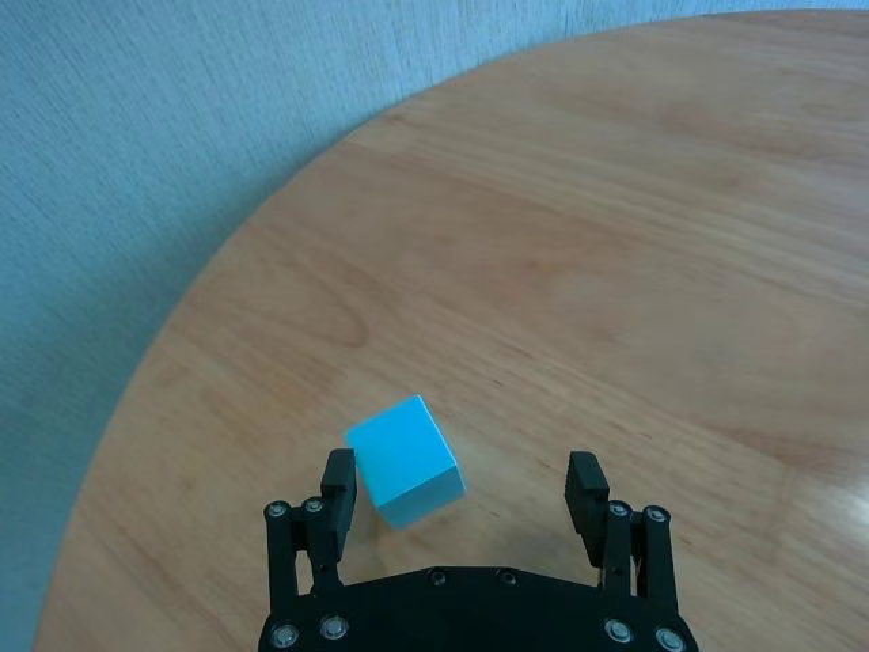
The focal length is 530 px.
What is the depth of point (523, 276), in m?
0.25
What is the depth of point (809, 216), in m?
0.24
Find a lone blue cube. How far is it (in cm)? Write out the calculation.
Location: (403, 459)
Edge pixels: (380, 413), (430, 512)
Span in pixels = √((430 - 380)² + (512 - 413)²) = 111 px
Actual span ≈ 4.0 cm
Depth = focal length × actual span / span in pixels = 530 × 4.0 / 111 = 19.1 cm
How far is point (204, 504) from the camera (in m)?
0.21
